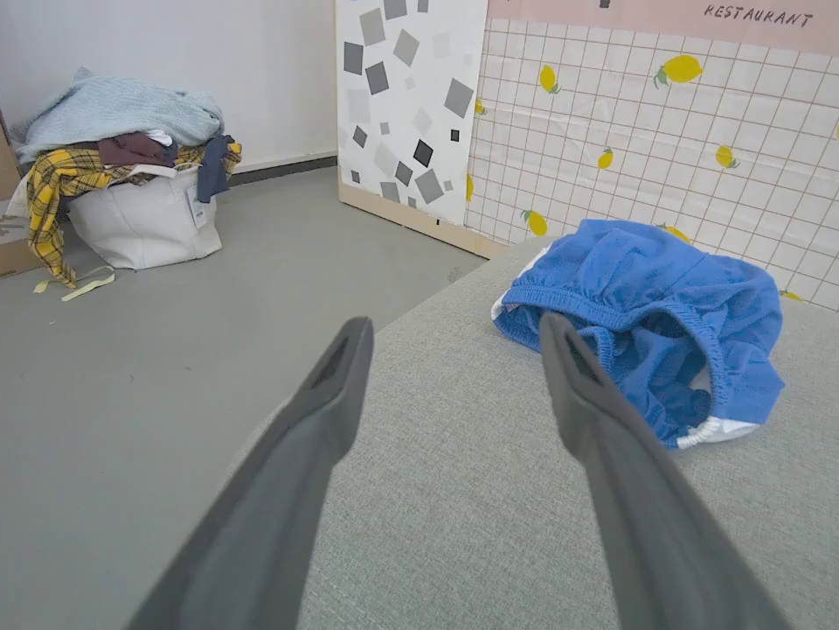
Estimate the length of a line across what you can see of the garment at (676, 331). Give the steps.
True size ~ 17.4 cm
Opposite edges: (551, 245), (775, 400)
Size in pixels = sqrt((775 - 551)**2 + (400 - 245)**2) = 272 px
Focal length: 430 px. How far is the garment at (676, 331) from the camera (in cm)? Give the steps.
Distance from the camera = focal length * true size / size in pixels = 430 * 17.4 / 272 = 27.5 cm
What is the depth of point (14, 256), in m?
1.06
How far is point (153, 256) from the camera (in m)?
1.12
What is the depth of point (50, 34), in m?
1.09
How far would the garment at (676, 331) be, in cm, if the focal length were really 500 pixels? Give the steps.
Distance from the camera = focal length * true size / size in pixels = 500 * 17.4 / 272 = 32.0 cm
